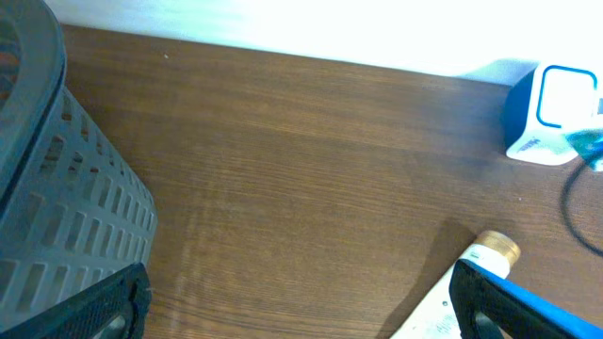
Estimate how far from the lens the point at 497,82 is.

51.3 cm

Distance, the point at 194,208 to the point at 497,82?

52.7 cm

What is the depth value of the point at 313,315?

37.5 cm

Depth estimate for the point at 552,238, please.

41.9 cm

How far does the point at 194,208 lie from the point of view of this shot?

41.9 cm

